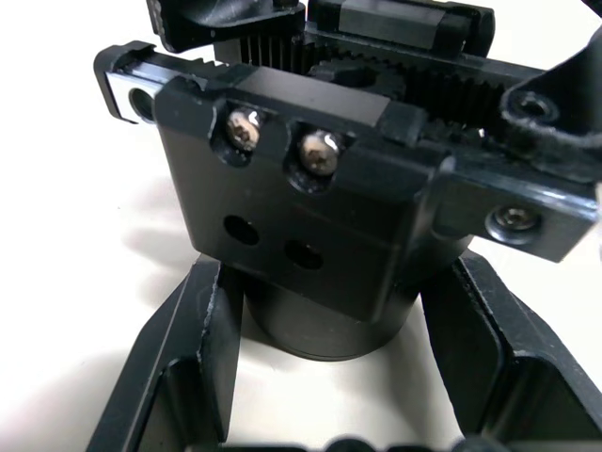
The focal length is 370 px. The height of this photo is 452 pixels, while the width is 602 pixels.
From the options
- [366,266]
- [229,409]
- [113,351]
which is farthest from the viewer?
[113,351]

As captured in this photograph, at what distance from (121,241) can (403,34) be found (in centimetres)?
9.6

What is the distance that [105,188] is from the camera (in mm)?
129

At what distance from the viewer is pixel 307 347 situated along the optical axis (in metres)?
0.08

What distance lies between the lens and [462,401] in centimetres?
6.7

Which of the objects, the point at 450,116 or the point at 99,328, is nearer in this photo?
the point at 450,116

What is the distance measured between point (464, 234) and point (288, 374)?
0.190 feet

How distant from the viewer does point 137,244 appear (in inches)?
4.45

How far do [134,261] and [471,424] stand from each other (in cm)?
9.4

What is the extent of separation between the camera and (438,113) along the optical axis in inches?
2.56

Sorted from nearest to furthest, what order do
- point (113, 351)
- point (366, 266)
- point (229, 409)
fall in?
point (366, 266)
point (229, 409)
point (113, 351)

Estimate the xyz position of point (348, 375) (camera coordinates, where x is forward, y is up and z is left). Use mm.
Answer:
(90, -38, -12)

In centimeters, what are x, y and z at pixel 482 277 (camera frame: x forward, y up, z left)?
(6.7, -1.0, -3.3)

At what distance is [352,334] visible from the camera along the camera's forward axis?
0.247ft

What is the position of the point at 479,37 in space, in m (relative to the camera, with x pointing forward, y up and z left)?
(0.065, 0.032, -0.032)

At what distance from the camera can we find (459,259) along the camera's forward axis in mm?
71

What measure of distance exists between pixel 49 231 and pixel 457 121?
0.12m

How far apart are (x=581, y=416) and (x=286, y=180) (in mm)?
52

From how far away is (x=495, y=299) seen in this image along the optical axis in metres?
0.06

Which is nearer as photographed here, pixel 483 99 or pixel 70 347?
pixel 483 99

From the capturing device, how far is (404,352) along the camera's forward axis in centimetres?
9.4

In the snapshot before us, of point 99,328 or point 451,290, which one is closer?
point 451,290
